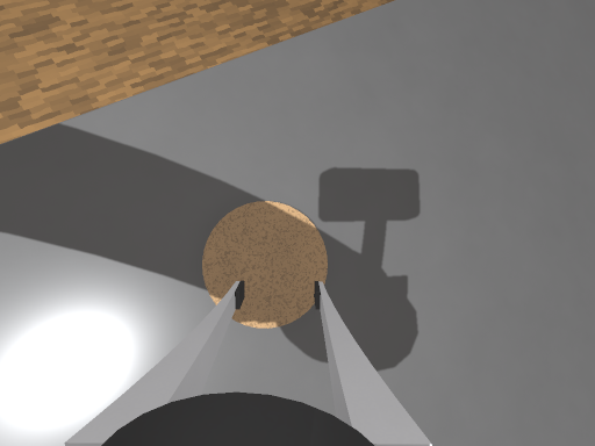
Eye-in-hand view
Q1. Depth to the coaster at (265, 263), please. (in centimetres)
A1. 20.5 cm

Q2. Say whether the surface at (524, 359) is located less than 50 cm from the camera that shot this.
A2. Yep

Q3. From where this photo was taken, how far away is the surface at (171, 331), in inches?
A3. 7.3 in

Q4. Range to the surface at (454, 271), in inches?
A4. 9.9 in

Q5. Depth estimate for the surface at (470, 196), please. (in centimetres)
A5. 27.2 cm

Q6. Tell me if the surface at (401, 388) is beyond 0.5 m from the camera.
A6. Nope

